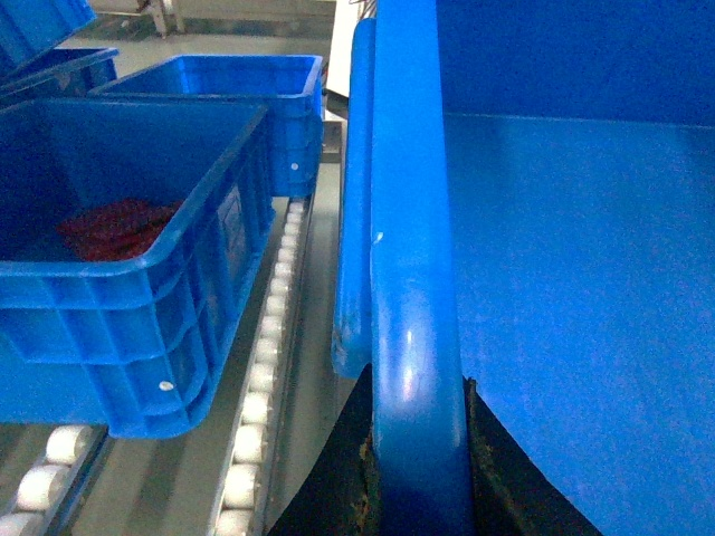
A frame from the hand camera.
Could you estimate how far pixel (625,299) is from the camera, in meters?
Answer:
roughly 0.266 m
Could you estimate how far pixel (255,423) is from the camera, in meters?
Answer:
roughly 0.400 m
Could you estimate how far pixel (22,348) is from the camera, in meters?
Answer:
roughly 0.290 m
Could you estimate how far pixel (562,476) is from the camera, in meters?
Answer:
roughly 0.222 m
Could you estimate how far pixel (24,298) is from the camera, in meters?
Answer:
roughly 0.274 m
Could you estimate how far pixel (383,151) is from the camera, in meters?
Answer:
roughly 0.097 m
